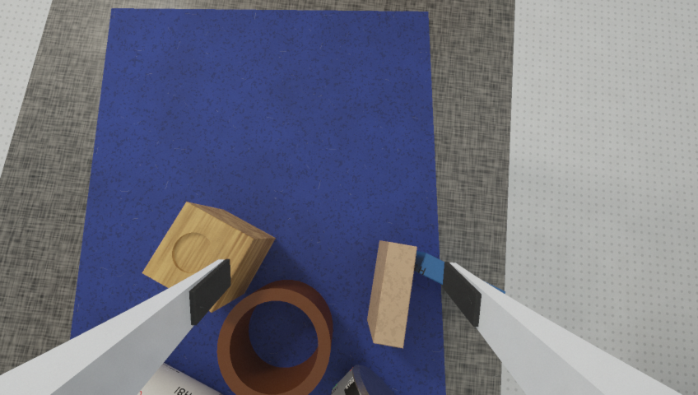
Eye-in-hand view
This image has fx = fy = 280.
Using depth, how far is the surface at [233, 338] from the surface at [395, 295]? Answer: 148 mm.
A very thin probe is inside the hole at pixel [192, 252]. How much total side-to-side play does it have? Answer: 32 mm.
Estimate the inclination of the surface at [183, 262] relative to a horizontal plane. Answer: 1 deg.
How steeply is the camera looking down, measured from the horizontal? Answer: 82 deg.
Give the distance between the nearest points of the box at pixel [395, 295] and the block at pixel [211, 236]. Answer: 110 mm.
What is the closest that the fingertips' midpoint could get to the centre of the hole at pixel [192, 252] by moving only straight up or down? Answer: 120 mm.
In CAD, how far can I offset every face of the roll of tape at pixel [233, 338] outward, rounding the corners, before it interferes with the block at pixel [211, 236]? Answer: 7 mm.
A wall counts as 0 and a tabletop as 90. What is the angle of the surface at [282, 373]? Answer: 0 deg.
